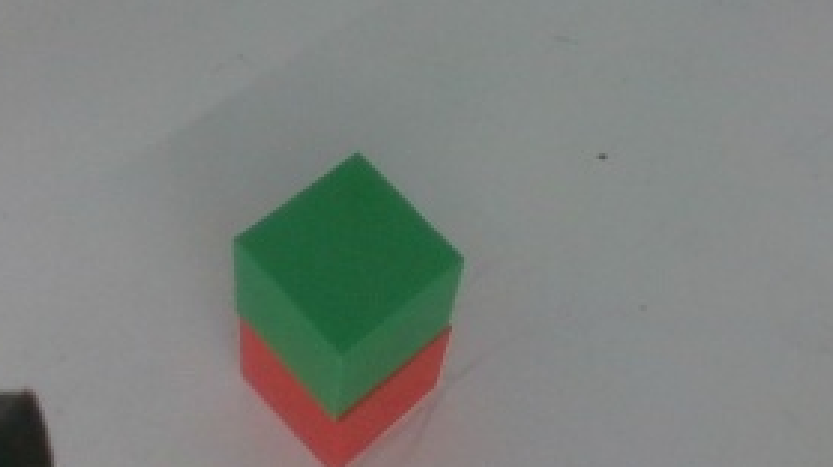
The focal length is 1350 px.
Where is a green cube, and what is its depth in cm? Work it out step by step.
Position in the image: (346, 261)
Edge pixels: (271, 345), (419, 214)
Apparent size = √((419 − 271)² + (345 − 214)²) = 198 px
Physical size ≈ 6.3 cm
Depth = focal length × physical size / apparent size = 1350 × 6.3 / 198 = 43.0 cm
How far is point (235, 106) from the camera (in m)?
0.564
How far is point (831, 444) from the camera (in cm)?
49.2
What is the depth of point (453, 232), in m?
0.533
